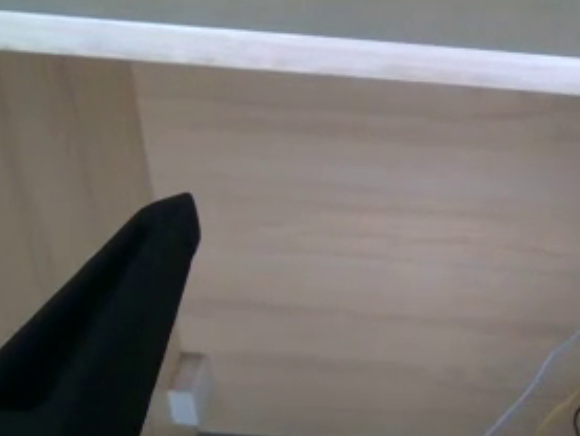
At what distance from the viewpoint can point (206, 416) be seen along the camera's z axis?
122.9 centimetres

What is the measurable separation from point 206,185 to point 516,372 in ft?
1.840

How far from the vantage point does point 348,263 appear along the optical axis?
96.7 cm

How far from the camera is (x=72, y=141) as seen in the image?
0.713m

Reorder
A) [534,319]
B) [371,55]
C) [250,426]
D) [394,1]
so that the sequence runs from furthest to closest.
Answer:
[250,426] > [534,319] > [394,1] > [371,55]

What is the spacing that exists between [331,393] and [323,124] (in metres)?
0.506

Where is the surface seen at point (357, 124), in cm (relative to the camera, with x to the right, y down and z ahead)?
(8.1, -11.2, 83.4)

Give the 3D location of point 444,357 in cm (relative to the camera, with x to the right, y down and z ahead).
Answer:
(24.2, 22.2, 105.3)

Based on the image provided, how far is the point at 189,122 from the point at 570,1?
0.581 meters

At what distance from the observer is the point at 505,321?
0.986 m

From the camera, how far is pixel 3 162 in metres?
0.605

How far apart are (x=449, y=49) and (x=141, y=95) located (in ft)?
1.993

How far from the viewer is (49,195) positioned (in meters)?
0.682

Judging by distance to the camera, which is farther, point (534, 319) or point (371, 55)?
point (534, 319)

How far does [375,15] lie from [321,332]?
771 millimetres

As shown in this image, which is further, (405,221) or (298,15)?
(405,221)

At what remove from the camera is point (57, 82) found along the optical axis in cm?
68.2

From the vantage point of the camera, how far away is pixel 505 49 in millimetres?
304

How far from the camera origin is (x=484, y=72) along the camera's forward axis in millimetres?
307

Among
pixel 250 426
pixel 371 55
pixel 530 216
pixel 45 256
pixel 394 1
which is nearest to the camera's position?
pixel 371 55

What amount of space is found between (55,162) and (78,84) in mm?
88

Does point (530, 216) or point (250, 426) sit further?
point (250, 426)

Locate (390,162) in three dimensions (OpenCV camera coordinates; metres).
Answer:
(0.125, -0.069, 0.856)
